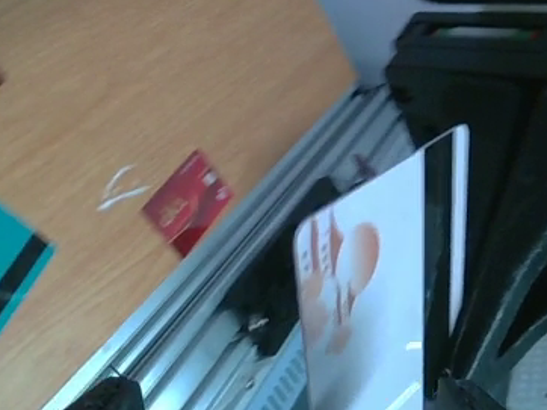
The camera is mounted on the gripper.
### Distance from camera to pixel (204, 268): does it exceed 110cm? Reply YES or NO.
NO

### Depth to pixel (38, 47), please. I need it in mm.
I'd say 420mm.

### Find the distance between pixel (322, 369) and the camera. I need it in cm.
The depth is 9.5cm.

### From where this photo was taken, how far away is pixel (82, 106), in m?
About 0.438m.

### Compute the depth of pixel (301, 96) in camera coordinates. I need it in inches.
24.9in or so.

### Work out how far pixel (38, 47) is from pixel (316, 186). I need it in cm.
Approximately 30.3cm.

